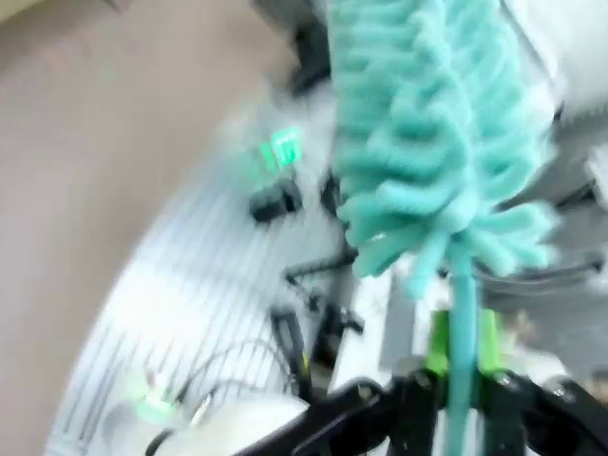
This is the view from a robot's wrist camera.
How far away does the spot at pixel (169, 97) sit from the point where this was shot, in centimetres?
The depth is 60.1 centimetres.
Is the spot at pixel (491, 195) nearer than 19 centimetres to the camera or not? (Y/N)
Y.
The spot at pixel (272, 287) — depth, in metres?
Looks like 0.775 metres.
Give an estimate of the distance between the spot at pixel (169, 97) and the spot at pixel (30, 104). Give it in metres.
I get 0.263 metres.
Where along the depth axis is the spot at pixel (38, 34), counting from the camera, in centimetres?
About 40.1 centimetres.
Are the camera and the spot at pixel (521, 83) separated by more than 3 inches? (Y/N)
Y.
